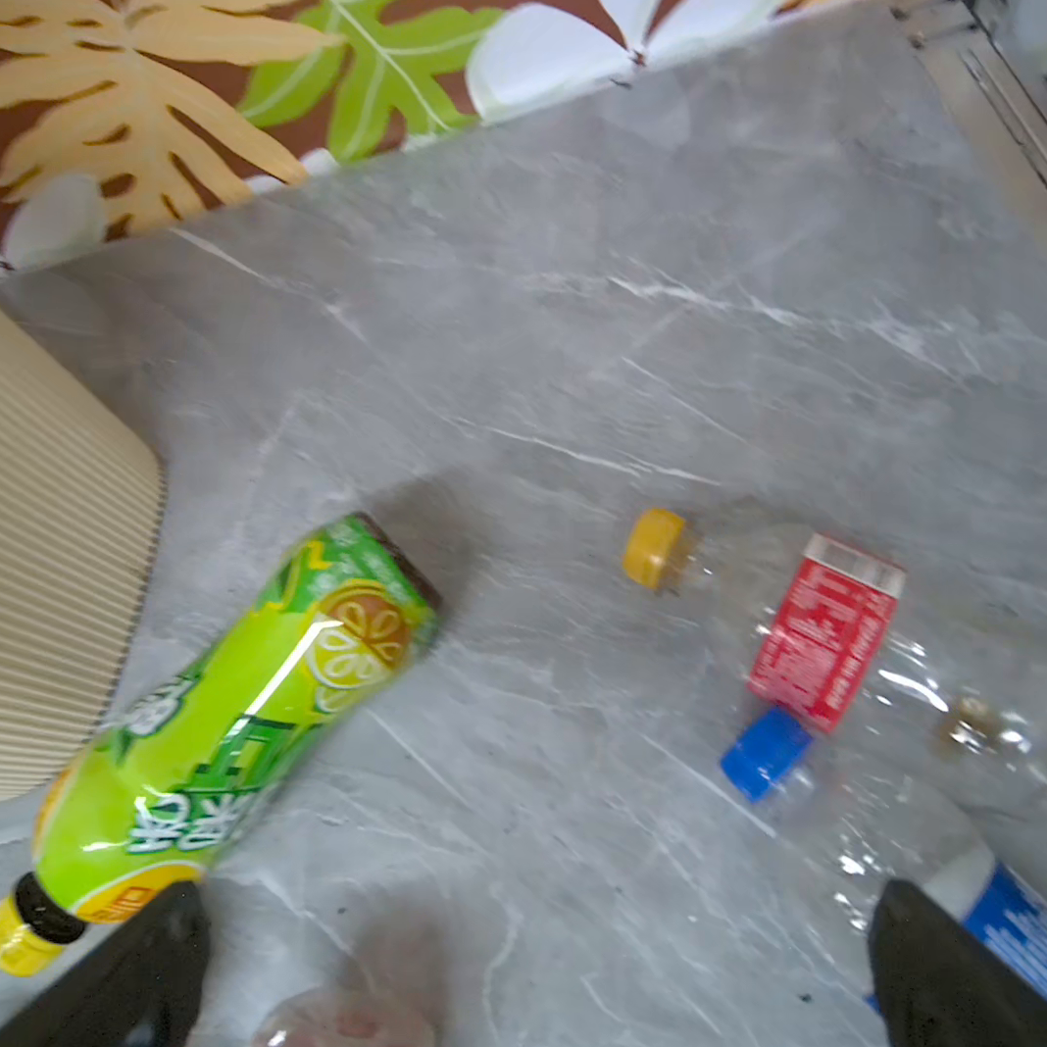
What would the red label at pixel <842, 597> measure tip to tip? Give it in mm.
55 mm

